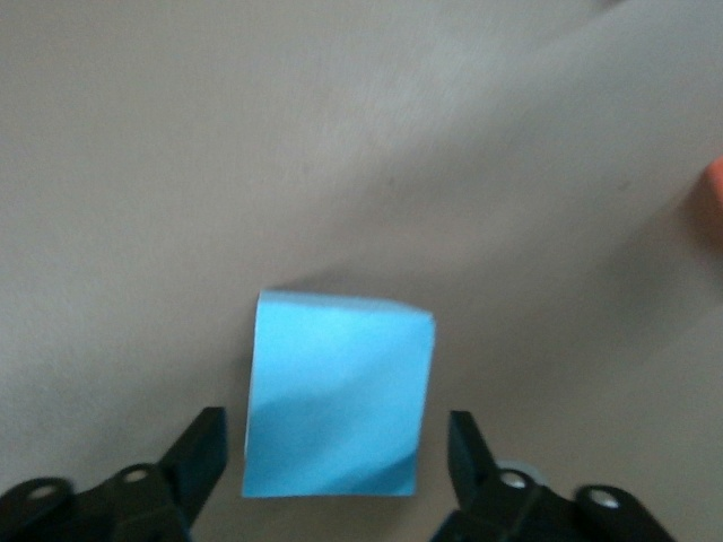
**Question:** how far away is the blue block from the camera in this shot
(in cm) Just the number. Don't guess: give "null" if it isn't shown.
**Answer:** 15.6

